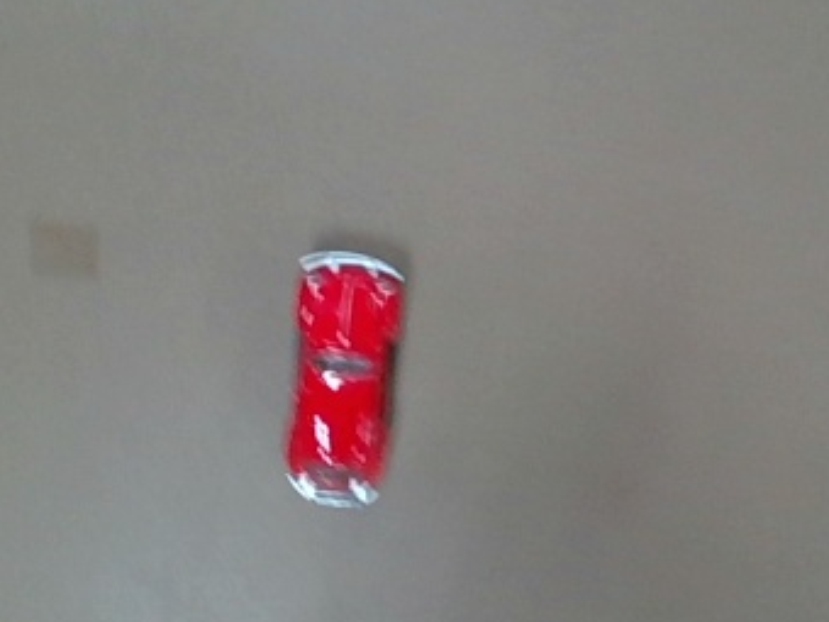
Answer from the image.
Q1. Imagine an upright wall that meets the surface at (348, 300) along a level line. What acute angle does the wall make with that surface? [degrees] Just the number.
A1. 74

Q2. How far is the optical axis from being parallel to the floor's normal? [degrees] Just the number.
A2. 14

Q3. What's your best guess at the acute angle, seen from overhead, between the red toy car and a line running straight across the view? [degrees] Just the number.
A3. 84

